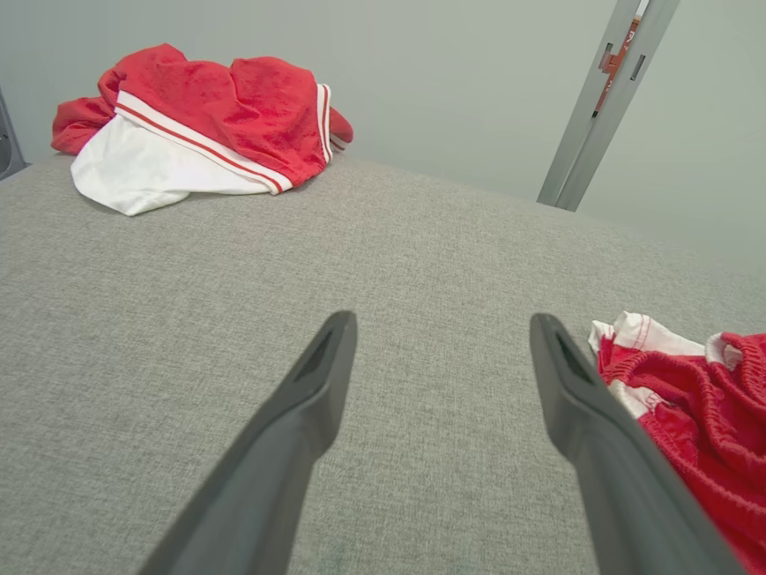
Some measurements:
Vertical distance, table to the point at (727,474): 2.9 centimeters
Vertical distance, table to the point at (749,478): 3.5 centimeters
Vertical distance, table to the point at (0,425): 0.0 centimeters
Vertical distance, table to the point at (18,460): 0.0 centimeters
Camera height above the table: 18.2 centimeters
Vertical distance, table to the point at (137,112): 2.2 centimeters
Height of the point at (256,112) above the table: 3.0 centimeters
